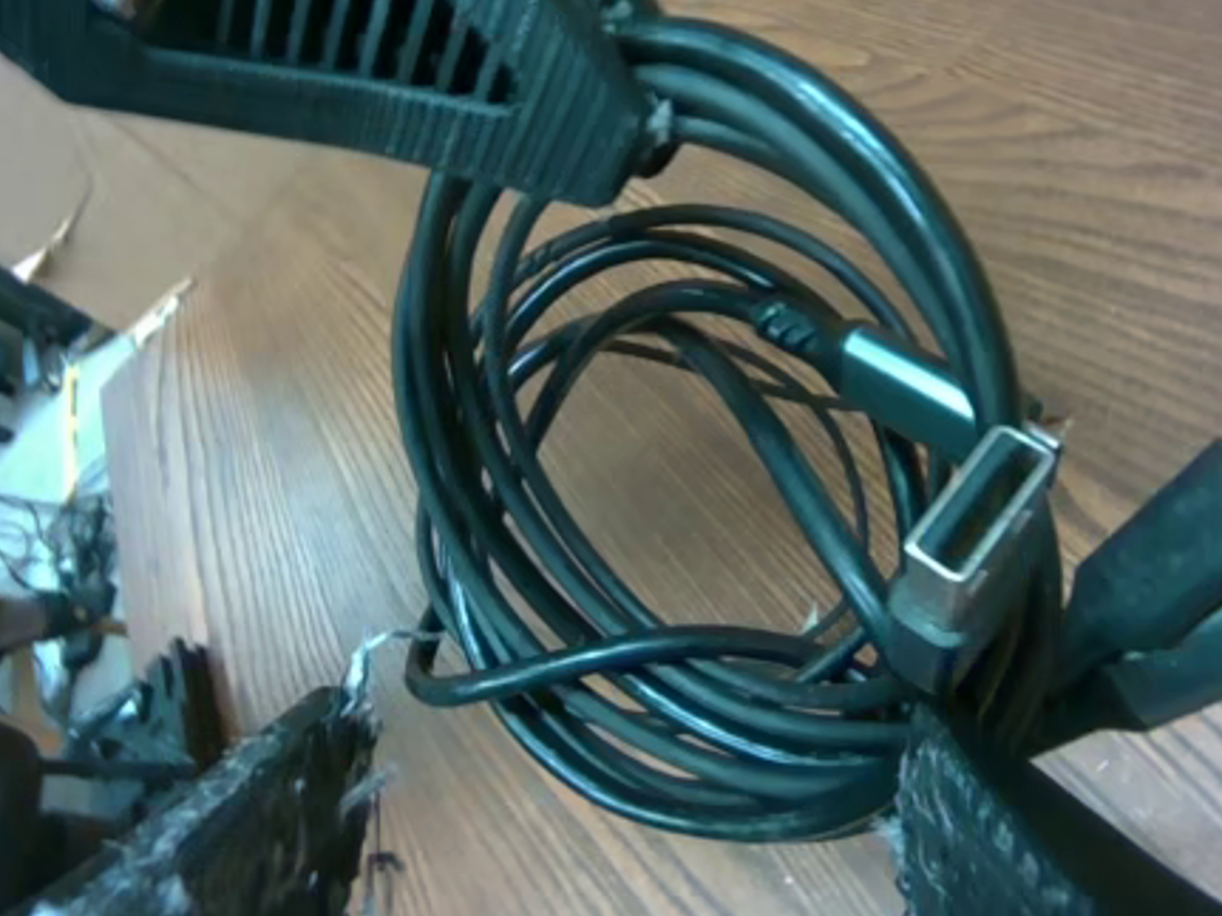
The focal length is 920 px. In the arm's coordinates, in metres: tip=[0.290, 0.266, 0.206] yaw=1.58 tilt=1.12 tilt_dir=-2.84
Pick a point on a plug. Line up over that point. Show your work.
Plug: pixel (1183, 554)
Going straight down, the gripper lands at: (767, 797)
Error right in the picture ≈ 0.053 m
Error up in the picture ≈ 0.018 m
Picture right, in the arm's axes = (cos(yaw), sin(yaw)) = (cos(1.58), sin(1.58)) = (-0.009, 1.000)
Picture up, in the arm's axes = (-sin(yaw), cos(yaw)) = (-1.000, -0.009)
Move = error right × picture right + error up × picture up = 0.053 × (-0.009, 1.000) + 0.018 × (-1.000, -0.009) = (-0.018, 0.053) m
New position = tip + move = (0.290, 0.266) + (-0.018, 0.053) = (0.272, 0.319) m
Length of the move = √((-0.018)² + 0.053²) = 0.056 m
Lined up before the move (within 0.02 m)? 0.056 ≥ 0.02, so no
